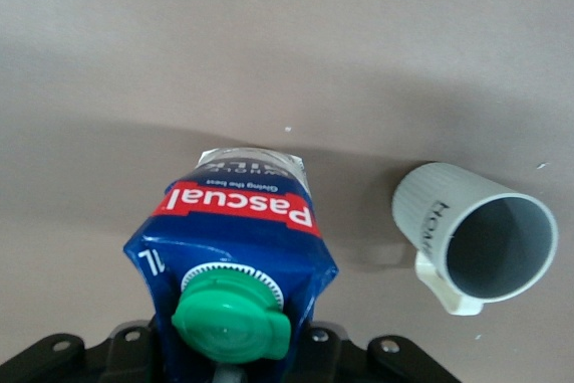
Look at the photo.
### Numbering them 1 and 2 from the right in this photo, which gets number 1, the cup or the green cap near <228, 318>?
The cup.

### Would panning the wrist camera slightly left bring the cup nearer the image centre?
No.

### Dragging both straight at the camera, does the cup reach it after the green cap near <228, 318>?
Yes.

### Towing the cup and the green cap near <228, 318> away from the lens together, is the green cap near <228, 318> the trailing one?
Yes.

